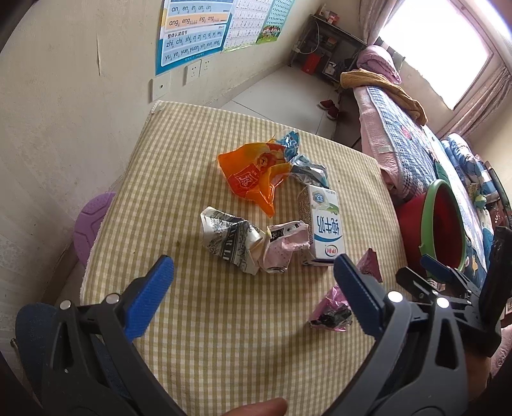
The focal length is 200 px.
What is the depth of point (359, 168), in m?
0.41
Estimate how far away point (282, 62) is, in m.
1.66
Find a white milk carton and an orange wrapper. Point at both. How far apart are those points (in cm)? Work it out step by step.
White milk carton: pixel (319, 205), depth ≈ 26.0 cm
Orange wrapper: pixel (253, 169), depth ≈ 26.3 cm
Gap across the image ≈ 10.3 cm
Depth gap = 26.3 − 26.0 = 0.3 cm
Distance = √(gap across the image² + depth gap²) = √(10.3² + 0.3²) = 10.3 cm
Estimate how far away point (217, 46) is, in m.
0.63
